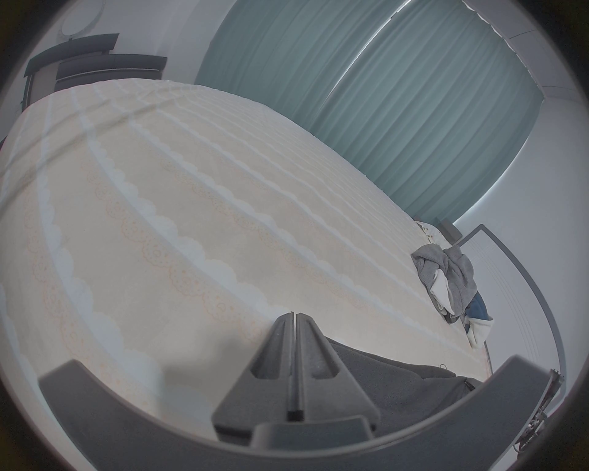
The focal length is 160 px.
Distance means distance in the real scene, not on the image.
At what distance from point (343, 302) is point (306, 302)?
0.150 ft

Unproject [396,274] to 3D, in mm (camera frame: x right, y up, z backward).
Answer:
(191, -73, -261)

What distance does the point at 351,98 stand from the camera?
3.370ft

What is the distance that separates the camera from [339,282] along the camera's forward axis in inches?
6.61

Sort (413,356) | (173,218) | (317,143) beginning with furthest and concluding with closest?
(317,143) > (413,356) > (173,218)

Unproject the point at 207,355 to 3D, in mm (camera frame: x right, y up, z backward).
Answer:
(-49, -68, -70)

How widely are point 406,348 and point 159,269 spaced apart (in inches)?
10.59

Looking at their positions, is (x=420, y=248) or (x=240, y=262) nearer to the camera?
(x=240, y=262)

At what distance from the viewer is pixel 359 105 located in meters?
1.034

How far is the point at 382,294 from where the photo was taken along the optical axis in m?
0.196

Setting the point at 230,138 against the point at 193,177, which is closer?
the point at 193,177

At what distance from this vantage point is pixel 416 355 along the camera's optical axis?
0.150 m

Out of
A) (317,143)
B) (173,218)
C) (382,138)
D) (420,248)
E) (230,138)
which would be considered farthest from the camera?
(382,138)

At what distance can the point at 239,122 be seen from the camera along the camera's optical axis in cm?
36.1

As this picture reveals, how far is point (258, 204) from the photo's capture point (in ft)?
0.584

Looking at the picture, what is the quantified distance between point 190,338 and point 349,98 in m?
1.632

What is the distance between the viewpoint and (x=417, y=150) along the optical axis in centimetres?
104.9

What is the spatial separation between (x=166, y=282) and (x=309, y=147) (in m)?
0.668

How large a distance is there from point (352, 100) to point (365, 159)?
0.526 m

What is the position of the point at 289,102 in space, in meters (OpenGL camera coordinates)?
(-0.040, 1.219, -1.193)

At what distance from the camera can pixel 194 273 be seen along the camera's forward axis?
9.6 cm

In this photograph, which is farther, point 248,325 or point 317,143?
point 317,143

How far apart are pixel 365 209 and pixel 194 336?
44.8 cm
